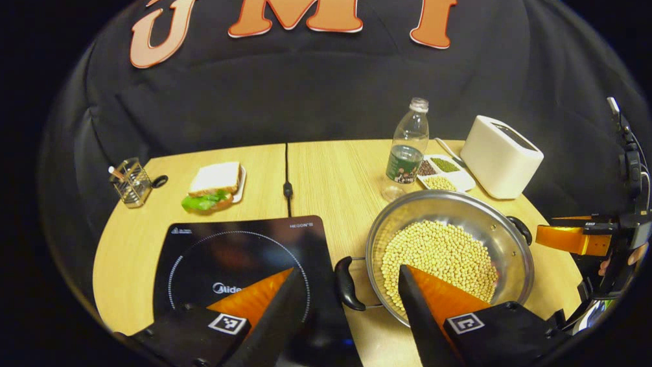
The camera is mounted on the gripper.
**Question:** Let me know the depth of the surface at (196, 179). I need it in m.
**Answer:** 0.407

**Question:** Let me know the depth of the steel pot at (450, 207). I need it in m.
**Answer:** 0.306

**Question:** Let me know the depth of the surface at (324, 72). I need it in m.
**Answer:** 0.488

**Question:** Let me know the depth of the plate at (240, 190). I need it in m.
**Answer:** 0.423

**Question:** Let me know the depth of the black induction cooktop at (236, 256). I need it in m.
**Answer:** 0.259

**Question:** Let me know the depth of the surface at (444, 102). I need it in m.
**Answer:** 0.546

